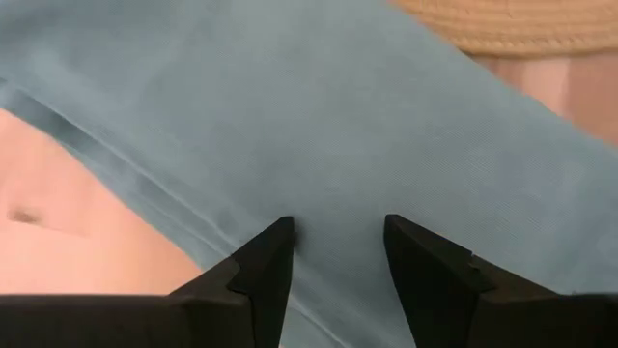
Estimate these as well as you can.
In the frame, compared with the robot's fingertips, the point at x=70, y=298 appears lower.
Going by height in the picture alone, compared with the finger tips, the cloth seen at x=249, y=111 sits higher.
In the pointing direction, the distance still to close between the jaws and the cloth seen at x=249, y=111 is 2.3 centimeters.
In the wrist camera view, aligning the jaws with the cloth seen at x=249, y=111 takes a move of 3.4 centimeters to the left and 3.8 centimeters up.
